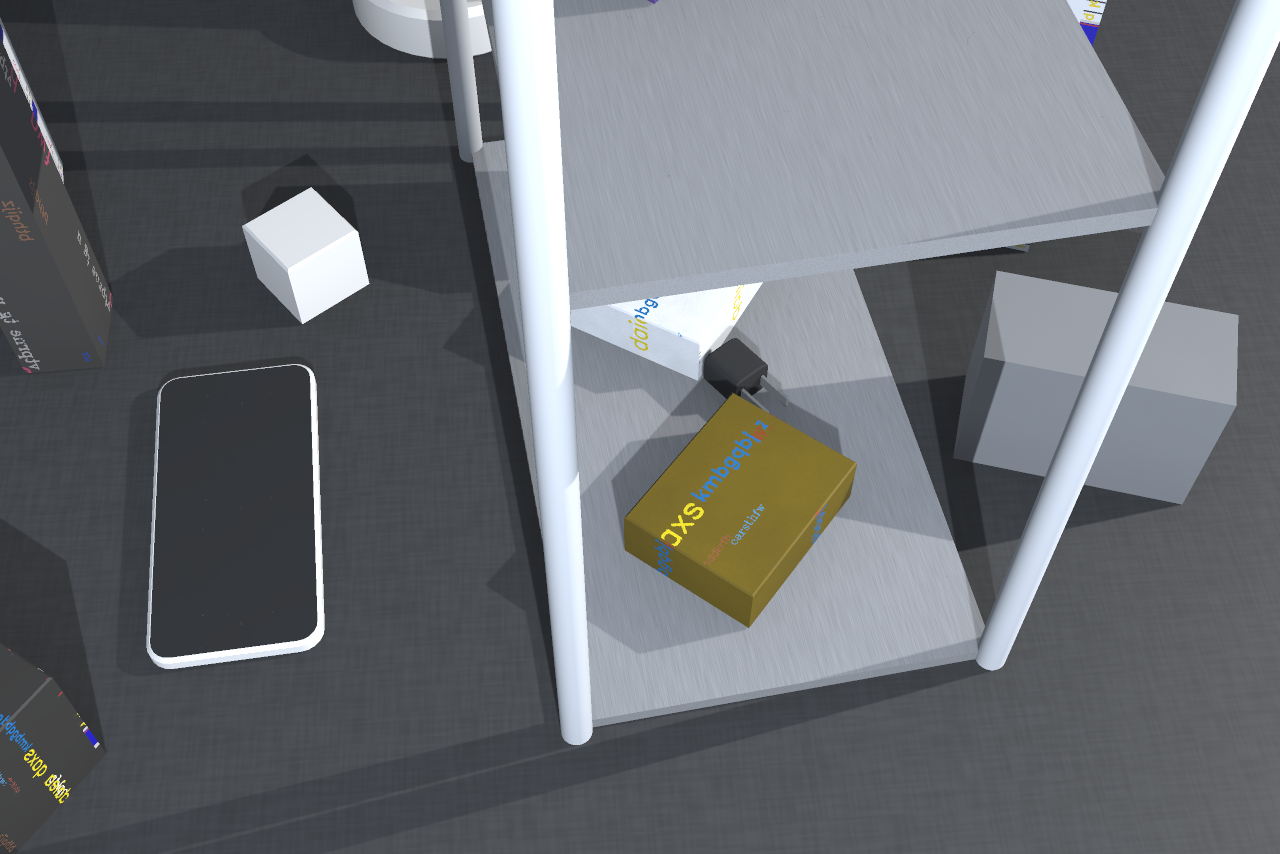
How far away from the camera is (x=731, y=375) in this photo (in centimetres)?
70.3

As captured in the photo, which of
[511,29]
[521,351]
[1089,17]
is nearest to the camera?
[511,29]

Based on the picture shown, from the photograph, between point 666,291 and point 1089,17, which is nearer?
point 666,291

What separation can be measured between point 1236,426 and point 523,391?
0.343 meters

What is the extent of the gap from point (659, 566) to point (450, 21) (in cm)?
29.5

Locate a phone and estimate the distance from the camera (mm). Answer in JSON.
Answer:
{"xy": [235, 518], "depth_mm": 677}

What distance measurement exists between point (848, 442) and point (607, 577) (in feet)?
0.440

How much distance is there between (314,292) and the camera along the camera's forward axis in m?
0.744

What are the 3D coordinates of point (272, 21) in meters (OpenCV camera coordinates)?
(-0.219, -0.241, 0.890)

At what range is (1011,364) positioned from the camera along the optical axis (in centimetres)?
64.5

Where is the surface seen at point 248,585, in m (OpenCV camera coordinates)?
(-0.172, 0.070, 0.657)

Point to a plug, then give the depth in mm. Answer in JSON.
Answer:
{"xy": [739, 373], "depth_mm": 704}

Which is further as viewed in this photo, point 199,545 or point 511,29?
point 199,545

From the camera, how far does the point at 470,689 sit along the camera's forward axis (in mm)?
637

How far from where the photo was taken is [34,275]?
0.680 meters

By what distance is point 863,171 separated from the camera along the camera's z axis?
1.407 ft

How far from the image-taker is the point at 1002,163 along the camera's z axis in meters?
0.431

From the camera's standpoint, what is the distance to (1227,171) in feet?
2.689

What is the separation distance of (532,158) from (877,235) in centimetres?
11.2
